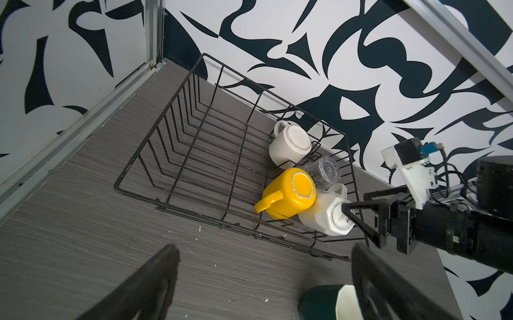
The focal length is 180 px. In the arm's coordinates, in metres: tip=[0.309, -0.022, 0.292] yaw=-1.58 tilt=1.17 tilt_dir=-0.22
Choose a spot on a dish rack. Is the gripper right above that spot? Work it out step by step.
Dish rack: pixel (200, 168)
Going straight down, the gripper lands at: (185, 284)
Gap right in the image ~ -0.018 m (measured parallel to the ground, though from here the point appears right of the landing spot)
Gap up in the image ~ 0.197 m
Image right, in the arm's axes = (cos(yaw), sin(yaw)) = (cos(-1.58), sin(-1.58)) = (-0.009, -1.000)
Image up, in the arm's axes = (-sin(yaw), cos(yaw)) = (1.000, -0.009)
Move = gap right * image right + gap up * image up = -0.018 * (-0.009, -1.000) + 0.197 * (1.000, -0.009) = (0.197, 0.016) m
New position = tip + move = (0.309, -0.022) + (0.197, 0.016) = (0.506, -0.006) m
Distance to move = sqrt(0.197**2 + 0.016**2) = 0.198 m
Lined up (within 0.02 m)? 0.198 >= 0.02, so no
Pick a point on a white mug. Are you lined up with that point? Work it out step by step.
White mug: pixel (291, 146)
Going straight down, the gripper lands at: (185, 284)
Gap right in the image ~ 0.159 m
Gap up in the image ~ 0.249 m
Image right, in the arm's axes = (cos(yaw), sin(yaw)) = (cos(-1.58), sin(-1.58)) = (-0.009, -1.000)
Image up, in the arm's axes = (-sin(yaw), cos(yaw)) = (1.000, -0.009)
Move = gap right * image right + gap up * image up = 0.159 * (-0.009, -1.000) + 0.249 * (1.000, -0.009) = (0.248, -0.161) m
New position = tip + move = (0.309, -0.022) + (0.248, -0.161) = (0.557, -0.183) m
Distance to move = sqrt(0.248**2 + (-0.161)**2) = 0.296 m
Lined up (within 0.02 m)? 0.296 >= 0.02, so no
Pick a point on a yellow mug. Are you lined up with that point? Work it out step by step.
Yellow mug: pixel (289, 195)
Going straight down, the gripper lands at: (185, 284)
Gap right in the image ~ 0.131 m
Gap up in the image ~ 0.122 m
Image right, in the arm's axes = (cos(yaw), sin(yaw)) = (cos(-1.58), sin(-1.58)) = (-0.009, -1.000)
Image up, in the arm's axes = (-sin(yaw), cos(yaw)) = (1.000, -0.009)
Move = gap right * image right + gap up * image up = 0.131 * (-0.009, -1.000) + 0.122 * (1.000, -0.009) = (0.121, -0.132) m
New position = tip + move = (0.309, -0.022) + (0.121, -0.132) = (0.430, -0.154) m
Distance to move = sqrt(0.121**2 + (-0.132)**2) = 0.179 m
Lined up (within 0.02 m)? 0.179 >= 0.02, so no
